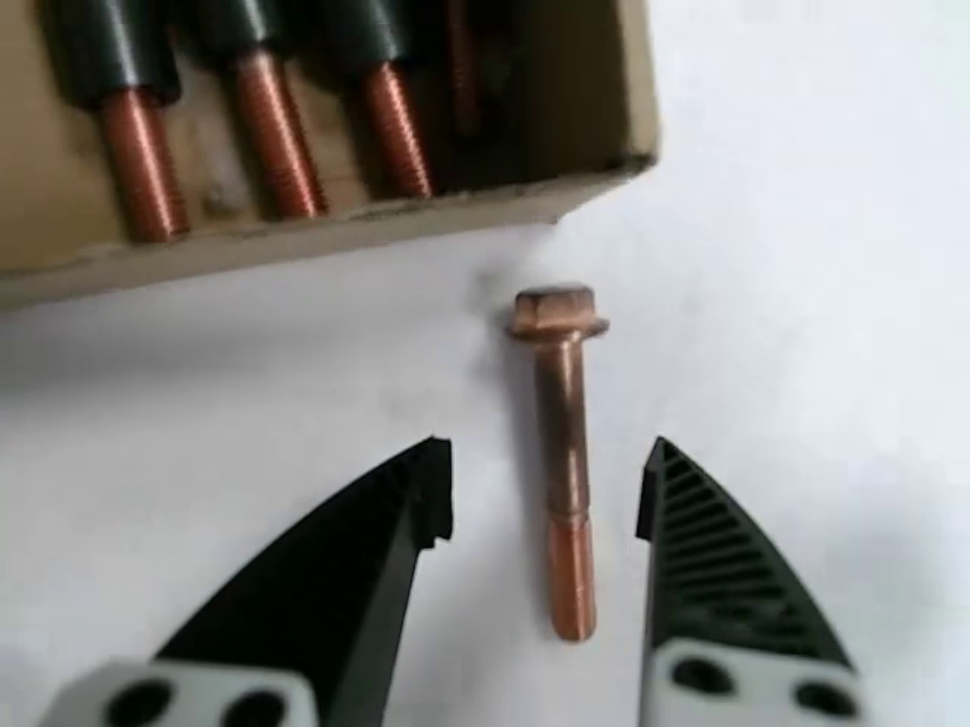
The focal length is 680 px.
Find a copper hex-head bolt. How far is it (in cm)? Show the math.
Position in the image: (563, 438)
Endpoints: (558, 288), (558, 635)
Span in pixels = 635 − 288 = 347 px
Real span ≈ 7.7 cm
Distance = focal length × real span / span in pixels = 680 × 7.7 / 347 = 15.1 cm
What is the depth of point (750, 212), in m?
0.155
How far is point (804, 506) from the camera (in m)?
0.162
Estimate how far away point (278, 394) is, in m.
0.148
